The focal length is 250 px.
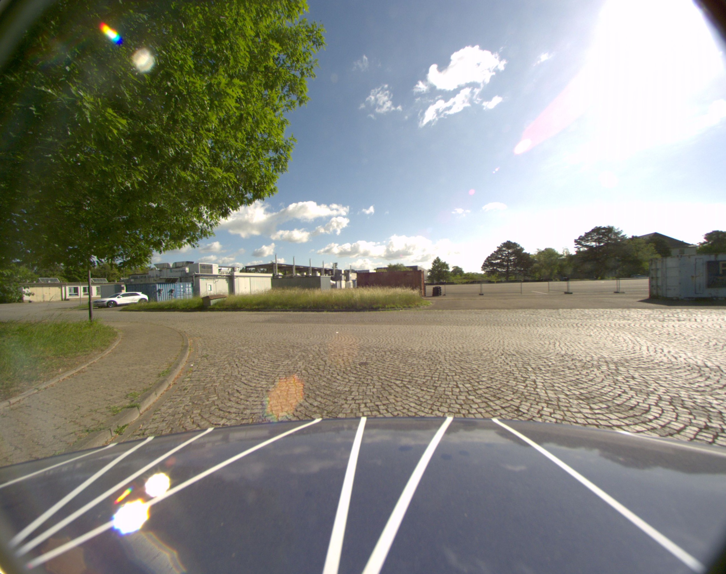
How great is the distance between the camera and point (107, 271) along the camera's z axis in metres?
5.52

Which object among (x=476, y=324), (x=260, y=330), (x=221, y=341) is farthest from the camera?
(x=260, y=330)

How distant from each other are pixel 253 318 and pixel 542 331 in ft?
42.7

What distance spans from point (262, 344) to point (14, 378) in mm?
4393

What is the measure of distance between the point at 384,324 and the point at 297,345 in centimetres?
391

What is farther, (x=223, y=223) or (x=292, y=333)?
(x=292, y=333)

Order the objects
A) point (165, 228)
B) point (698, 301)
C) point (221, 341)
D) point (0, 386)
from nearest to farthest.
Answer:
point (0, 386) < point (165, 228) < point (221, 341) < point (698, 301)

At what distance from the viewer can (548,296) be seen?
67.5 ft

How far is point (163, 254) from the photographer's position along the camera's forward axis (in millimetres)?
7123

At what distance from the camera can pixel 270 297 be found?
19.7 meters

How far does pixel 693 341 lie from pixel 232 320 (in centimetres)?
1656

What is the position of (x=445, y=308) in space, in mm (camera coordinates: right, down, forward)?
(4900, 1138, 15390)

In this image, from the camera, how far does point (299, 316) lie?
14.1m

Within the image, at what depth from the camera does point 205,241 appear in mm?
7228

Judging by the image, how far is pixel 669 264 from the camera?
15.1m

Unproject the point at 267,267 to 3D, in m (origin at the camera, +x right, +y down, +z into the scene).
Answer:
(-23.64, -5.48, 61.82)

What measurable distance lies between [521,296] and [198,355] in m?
23.1

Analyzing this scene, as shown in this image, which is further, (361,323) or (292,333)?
(361,323)

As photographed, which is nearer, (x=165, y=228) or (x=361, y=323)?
(x=165, y=228)

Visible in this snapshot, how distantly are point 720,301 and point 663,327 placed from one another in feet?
38.1

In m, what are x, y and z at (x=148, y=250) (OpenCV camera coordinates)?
(-5.68, -1.02, 6.70)

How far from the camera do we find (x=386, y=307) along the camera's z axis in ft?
52.0

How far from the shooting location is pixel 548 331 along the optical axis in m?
7.93
